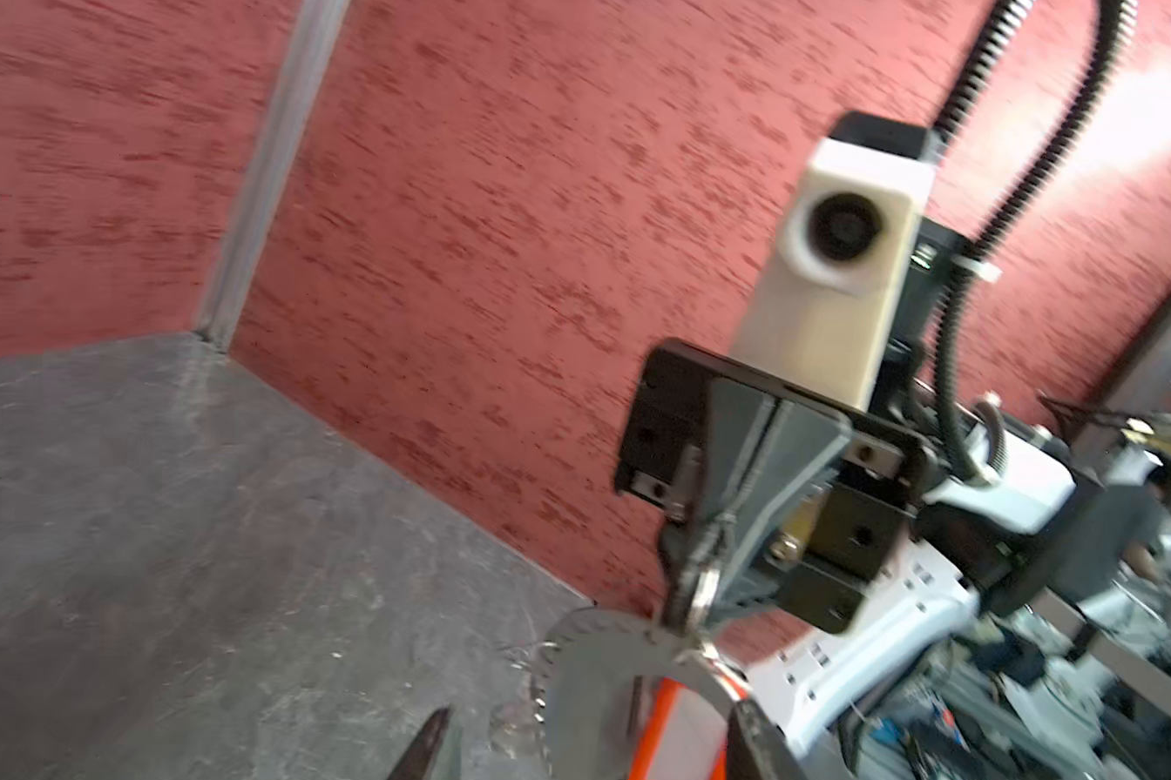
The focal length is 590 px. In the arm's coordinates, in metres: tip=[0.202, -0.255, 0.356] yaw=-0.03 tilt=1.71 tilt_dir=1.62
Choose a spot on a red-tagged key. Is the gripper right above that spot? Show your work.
Red-tagged key: at (678, 758)
Going straight down, the gripper lands: below the image
Gap right in the image ≈ 0.042 m
Gap up in the image ≈ 0.039 m
Image right, in the arm's axes = (cos(yaw), sin(yaw)) = (cos(-0.03), sin(-0.03)) = (1.000, -0.030)
Image up, in the arm's axes = (-sin(yaw), cos(yaw)) = (0.030, 1.000)
Move = gap right × image right + gap up × image up = 0.042 × (1.000, -0.030) + 0.039 × (0.030, 1.000) = (0.043, 0.038) m
New position = tip + move = (0.202, -0.255) + (0.043, 0.038) = (0.245, -0.217) m
Length of the move = √(0.043² + 0.038²) = 0.057 m
Lined up (within 0.02 m)? 0.057 ≥ 0.02, so no
